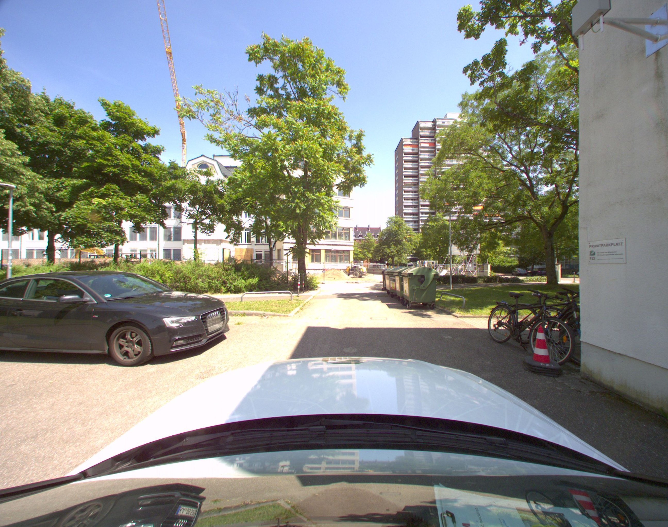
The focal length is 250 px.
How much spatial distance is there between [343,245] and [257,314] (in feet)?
129

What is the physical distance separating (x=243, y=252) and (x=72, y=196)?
114ft

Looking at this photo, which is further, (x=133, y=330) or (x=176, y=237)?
(x=176, y=237)

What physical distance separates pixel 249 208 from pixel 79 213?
7.43 meters

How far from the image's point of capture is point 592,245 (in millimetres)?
3143

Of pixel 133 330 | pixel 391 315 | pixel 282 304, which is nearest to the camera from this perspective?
pixel 133 330

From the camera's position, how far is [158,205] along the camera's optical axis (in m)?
13.7

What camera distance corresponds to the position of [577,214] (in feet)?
10.8

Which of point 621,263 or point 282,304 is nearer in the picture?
point 621,263

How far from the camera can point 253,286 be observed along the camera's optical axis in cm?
1368

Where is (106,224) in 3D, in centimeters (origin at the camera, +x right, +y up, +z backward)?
(-1096, 174, -1180)

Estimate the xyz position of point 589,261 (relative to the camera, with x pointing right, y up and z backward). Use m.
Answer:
(3.19, 0.01, -3.19)

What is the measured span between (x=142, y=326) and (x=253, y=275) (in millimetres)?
10294

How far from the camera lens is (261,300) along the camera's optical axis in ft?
33.3

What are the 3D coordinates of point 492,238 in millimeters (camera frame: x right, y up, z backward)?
(14005, 2092, -22815)

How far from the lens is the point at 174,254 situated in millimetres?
46964

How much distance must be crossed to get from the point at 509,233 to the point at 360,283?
42.6 feet

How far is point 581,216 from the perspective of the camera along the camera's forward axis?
10.9 feet

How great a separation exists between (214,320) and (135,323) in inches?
42.7

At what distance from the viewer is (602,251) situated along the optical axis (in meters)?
3.03

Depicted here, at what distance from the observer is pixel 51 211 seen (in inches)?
473

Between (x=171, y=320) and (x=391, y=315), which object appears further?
(x=391, y=315)

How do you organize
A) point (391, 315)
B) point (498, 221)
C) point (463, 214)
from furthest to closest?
point (463, 214)
point (498, 221)
point (391, 315)
